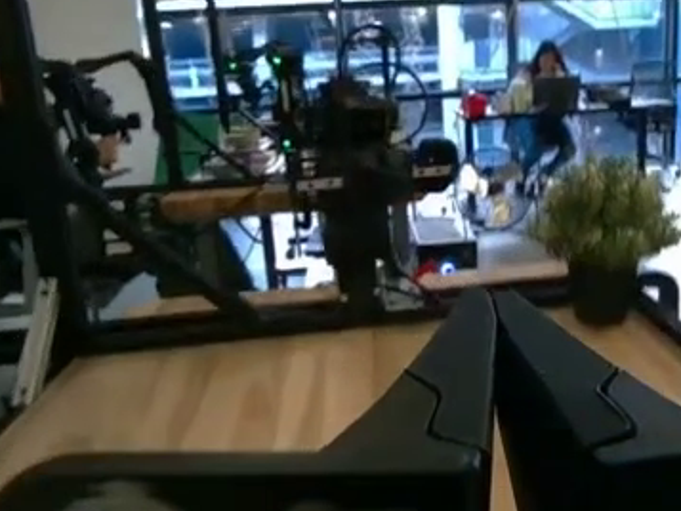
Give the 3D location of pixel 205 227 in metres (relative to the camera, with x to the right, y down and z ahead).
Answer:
(-0.374, -0.081, 1.844)

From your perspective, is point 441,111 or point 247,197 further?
point 441,111

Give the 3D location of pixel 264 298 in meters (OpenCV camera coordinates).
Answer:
(-0.108, 0.062, 0.953)

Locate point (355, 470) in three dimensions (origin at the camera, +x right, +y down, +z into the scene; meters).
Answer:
(0.001, 0.012, 0.036)

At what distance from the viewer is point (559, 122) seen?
4160 mm

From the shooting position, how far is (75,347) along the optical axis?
0.836m

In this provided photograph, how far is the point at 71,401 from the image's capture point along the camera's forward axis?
28.81 inches

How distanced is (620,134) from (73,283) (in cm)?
447.0

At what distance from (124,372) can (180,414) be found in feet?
0.473

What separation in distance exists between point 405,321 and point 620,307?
27.8 cm

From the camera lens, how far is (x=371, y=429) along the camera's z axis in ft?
0.205

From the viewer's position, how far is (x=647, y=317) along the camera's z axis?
2.446 ft

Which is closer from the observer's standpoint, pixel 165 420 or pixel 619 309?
pixel 165 420

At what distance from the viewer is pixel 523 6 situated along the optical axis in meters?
4.404

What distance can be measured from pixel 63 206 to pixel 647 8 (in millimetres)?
4784

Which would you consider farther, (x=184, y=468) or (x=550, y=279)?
(x=550, y=279)

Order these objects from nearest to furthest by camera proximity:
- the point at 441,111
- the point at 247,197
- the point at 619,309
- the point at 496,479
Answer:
the point at 496,479, the point at 619,309, the point at 247,197, the point at 441,111

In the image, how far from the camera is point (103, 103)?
1.902 metres

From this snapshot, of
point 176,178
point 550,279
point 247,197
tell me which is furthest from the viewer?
point 176,178

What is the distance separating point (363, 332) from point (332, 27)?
417.1 centimetres

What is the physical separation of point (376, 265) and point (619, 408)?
29.94 inches

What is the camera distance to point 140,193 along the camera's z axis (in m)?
1.885

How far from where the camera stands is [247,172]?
77.54 inches
